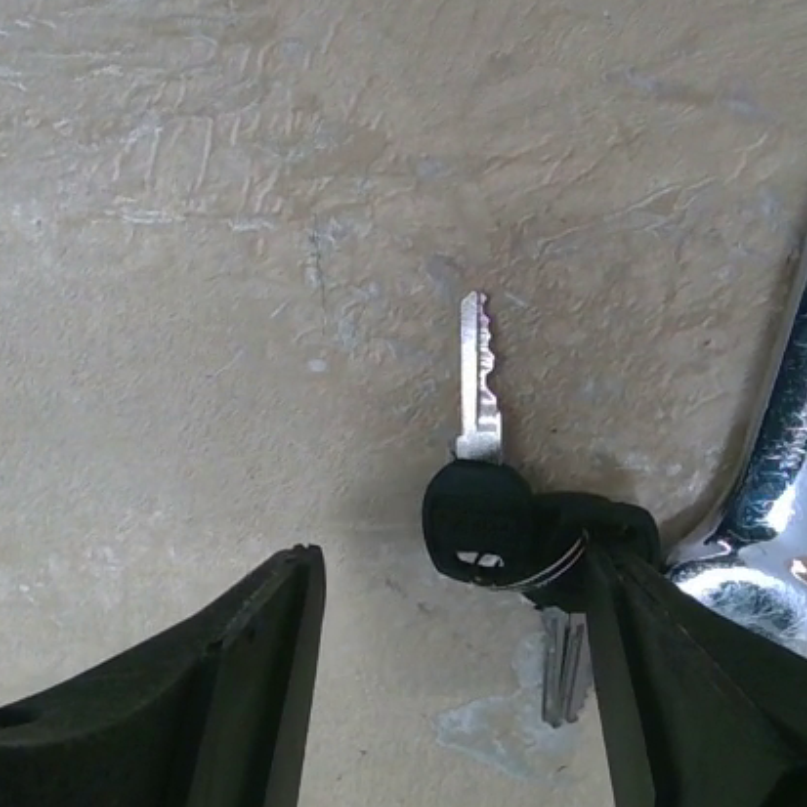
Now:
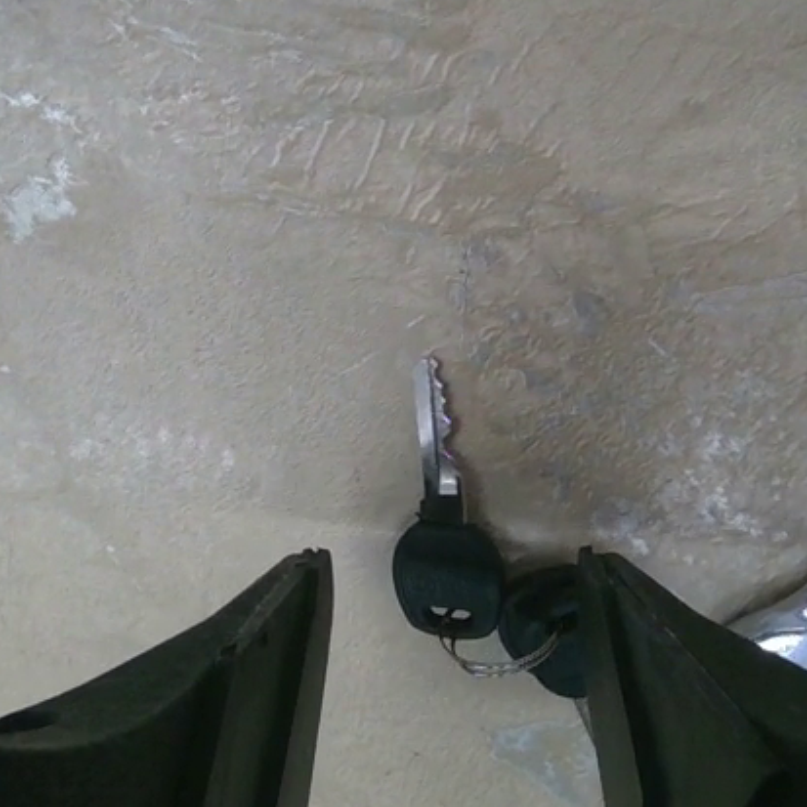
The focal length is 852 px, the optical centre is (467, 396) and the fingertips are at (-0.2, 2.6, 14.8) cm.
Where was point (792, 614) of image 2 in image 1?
[702, 543]
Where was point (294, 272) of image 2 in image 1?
[152, 280]
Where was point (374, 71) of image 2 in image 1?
[193, 74]
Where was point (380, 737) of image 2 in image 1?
[325, 741]
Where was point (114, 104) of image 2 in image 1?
out of view
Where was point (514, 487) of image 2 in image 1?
[405, 460]
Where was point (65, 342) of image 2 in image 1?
out of view
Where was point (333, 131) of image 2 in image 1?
[165, 138]
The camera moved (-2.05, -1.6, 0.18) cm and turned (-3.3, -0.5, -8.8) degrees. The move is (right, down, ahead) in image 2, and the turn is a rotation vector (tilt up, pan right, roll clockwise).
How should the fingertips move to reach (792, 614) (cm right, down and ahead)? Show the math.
Same point in image 1: (702, 543)
Lens distortion: small
Without the rotation = (702, 543) rotated by (3.3, 0.5, 8.8) degrees = (686, 528)
Parallax in x = 686 − 792 = -106 px
Pixels from centre = 686 − 467 = 219 px
Depth = (focal length × move right − pixels from centre × move ahead) / parallax = (852 × (-2.05) − 219 × 0.18) / (-106) = (-1746.6 − 39.42) / (-106) = -1786.02 / (-106) = 16.8 cm
Right of the camera = (x − centre x) × depth / focal length = (792 − 467) × 16.8 / 852 = 6.4 cm
Down from the camera = (y − centre y) × depth / focal length = (614 − 396) × 16.8 / 852 = 4.3 cm
From the fingertips = (right, down, depth) − fingertips = (6.4, 4.3, 16.8) − (-0.2, 2.6, 14.8) = (6.6, 1.7, 2.0) cm
Would closing now pinch that exact spot? no
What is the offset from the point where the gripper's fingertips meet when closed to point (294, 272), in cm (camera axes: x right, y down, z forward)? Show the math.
Same point in image 1: (152, 280)
Lens distortion: small
Without the rotation = (152, 280) rotated by (3.3, 0.5, 8.8) degrees = (182, 183)
Parallax in x = 182 − 294 = -112 px
Pixels from centre = 182 − 467 = -285 px
Depth = (focal length × move right − pixels from centre × move ahead) / parallax = (852 × (-2.05) − (-285) × 0.18) / (-112) = (-1746.6 − (-51.3)) / (-112) = -1695.3 / (-112) = 15.1 cm
Right of the camera = (x − centre x) × depth / focal length = (294 − 467) × 15.1 / 852 = -3.1 cm
Down from the camera = (y − centre y) × depth / focal length = (272 − 396) × 15.1 / 852 = -2.2 cm
From the fingertips = (right, down, depth) − fingertips = (-3.1, -2.2, 15.1) − (-0.2, 2.6, 14.8) = (-2.9, -4.8, 0.3) cm
Would closing now pinch that exact spot? no
